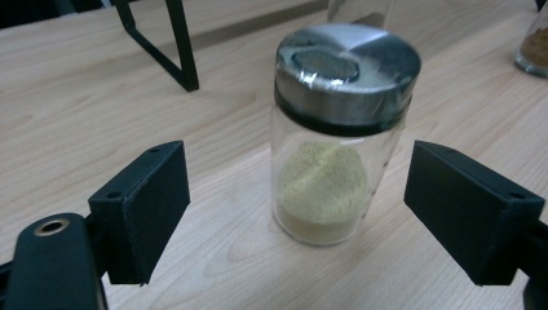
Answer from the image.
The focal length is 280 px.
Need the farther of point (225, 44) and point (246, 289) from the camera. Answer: point (225, 44)
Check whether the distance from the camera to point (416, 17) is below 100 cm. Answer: yep
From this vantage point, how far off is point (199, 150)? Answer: about 23.7 cm
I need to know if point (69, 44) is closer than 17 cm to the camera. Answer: nope
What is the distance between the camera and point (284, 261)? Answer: about 17.4 cm
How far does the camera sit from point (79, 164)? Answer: about 22.3 cm
